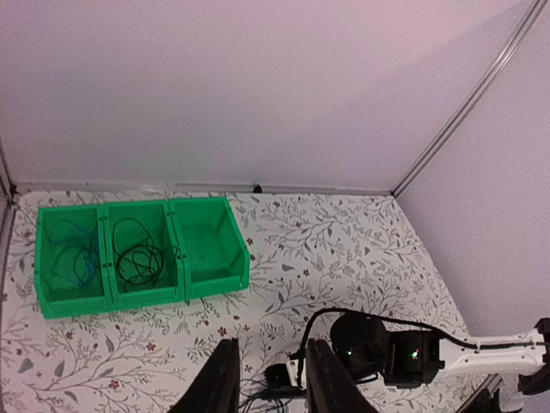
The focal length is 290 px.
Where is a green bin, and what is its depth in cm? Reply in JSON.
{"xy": [215, 253], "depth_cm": 57.3}
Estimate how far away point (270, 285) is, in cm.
57.7
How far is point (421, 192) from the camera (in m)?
0.949
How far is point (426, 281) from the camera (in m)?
0.767
